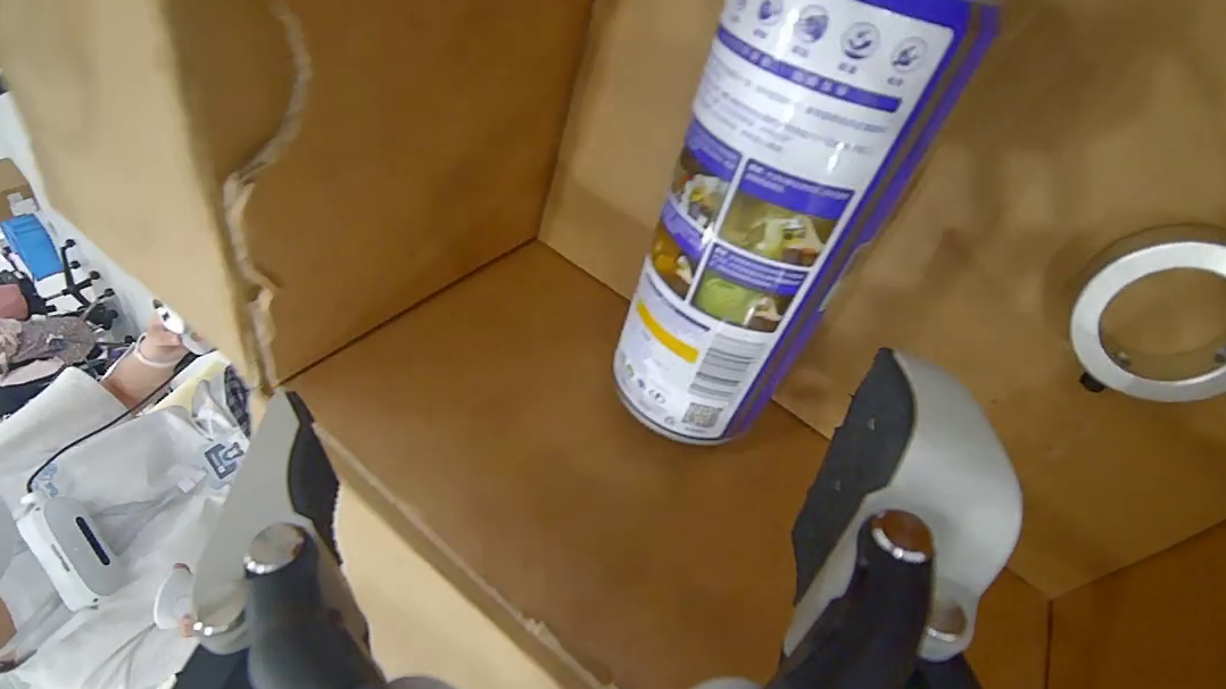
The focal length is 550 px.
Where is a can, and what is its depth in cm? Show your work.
Location: (794, 183)
Opposite edges: (714, 33), (925, 154)
Size in the image = √((925 − 714)² + (154 − 33)²) = 243 px
True size ≈ 6.1 cm
Distance = focal length × true size ÷ size in the image = 550 × 6.1 ÷ 243 = 13.8 cm
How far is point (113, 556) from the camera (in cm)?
70.8
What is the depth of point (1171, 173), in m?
0.134
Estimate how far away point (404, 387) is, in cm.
20.9
